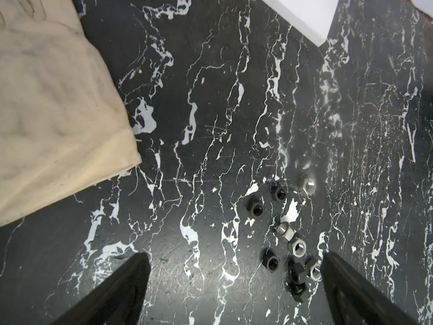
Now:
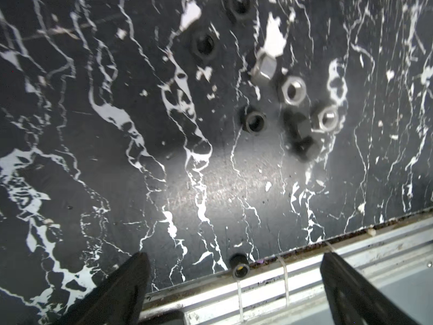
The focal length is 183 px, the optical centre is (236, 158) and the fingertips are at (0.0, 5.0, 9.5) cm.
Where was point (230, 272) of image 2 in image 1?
out of view
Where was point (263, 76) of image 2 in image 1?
[286, 238]
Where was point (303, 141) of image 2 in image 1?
[299, 284]
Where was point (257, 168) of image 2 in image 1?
[264, 296]
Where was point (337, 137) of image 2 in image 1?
[319, 284]
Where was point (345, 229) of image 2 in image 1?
out of view
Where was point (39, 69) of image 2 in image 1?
[162, 197]
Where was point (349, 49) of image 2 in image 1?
[331, 228]
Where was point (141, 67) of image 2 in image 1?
[217, 209]
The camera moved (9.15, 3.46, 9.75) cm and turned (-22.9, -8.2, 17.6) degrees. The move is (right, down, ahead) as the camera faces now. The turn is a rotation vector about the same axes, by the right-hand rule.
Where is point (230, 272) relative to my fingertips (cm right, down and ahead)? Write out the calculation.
In image 1: out of view, so can't triangulate
Depth by eye ≈ 21.5 cm
Right of the camera ≈ -0.7 cm
Down from the camera ≈ 12.6 cm
From the fingertips = (right, down, depth) − fingertips = (-0.7, 12.6, 21.5) − (0.0, 5.0, 9.5) = (-0.7, 7.6, 12.0) cm
Between the fingers? no
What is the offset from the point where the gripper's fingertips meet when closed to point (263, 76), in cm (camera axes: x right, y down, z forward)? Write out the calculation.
In image 1: (286, 238)
Lens distortion: small, but non-square pixels can throw off triangulation
Depth by eye ≈ 15.1 cm
Right of the camera ≈ 2.2 cm
Down from the camera ≈ -6.4 cm
From the fingertips = (right, down, depth) − fingertips = (2.2, -6.4, 15.1) − (0.0, 5.0, 9.5) = (2.2, -11.4, 5.6) cm
Between the fingers? no
